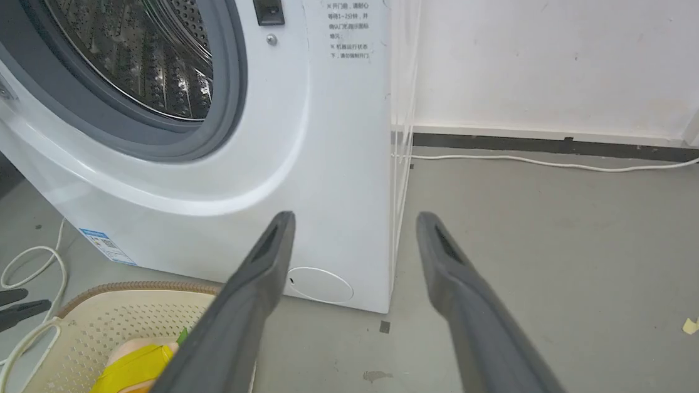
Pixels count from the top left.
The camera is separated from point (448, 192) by 0.77 m.
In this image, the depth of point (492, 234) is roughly 0.67 m.
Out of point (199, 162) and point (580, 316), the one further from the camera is point (580, 316).
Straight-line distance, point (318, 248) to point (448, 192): 0.44 m.
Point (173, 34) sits 0.53 m from the camera.
